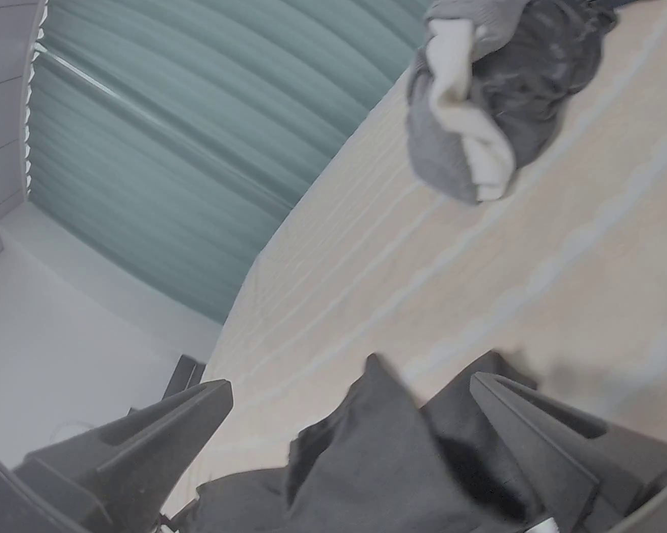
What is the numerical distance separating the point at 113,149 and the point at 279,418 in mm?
2126

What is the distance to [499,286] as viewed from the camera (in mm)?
158

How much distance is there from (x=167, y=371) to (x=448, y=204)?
2.655 m

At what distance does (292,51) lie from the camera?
1.124 m

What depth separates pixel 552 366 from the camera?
106 millimetres

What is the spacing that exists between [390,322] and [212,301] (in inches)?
96.24

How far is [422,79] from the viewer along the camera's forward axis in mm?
232

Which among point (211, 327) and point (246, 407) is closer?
point (246, 407)

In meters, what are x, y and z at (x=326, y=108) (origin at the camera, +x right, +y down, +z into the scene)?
(-0.044, -0.872, 1.310)

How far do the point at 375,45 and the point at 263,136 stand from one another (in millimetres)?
813

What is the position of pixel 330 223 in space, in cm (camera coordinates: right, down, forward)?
(-0.7, -9.8, 59.3)

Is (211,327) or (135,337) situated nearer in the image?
(135,337)

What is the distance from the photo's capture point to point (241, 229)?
6.027ft

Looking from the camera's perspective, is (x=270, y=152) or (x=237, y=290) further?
(x=237, y=290)

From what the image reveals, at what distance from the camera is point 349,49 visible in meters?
1.111

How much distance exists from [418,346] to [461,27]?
26.2 cm

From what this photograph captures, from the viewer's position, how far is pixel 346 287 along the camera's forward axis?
0.353 metres

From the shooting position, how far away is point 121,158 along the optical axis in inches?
58.07

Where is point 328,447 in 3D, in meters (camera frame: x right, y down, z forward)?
(-0.005, 0.162, 0.209)

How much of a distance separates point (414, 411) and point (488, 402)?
0.327 ft

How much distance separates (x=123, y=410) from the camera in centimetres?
169.1

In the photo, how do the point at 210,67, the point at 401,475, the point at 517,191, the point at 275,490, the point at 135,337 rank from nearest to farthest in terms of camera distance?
1. the point at 401,475
2. the point at 517,191
3. the point at 275,490
4. the point at 210,67
5. the point at 135,337

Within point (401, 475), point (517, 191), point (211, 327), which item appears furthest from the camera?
point (211, 327)
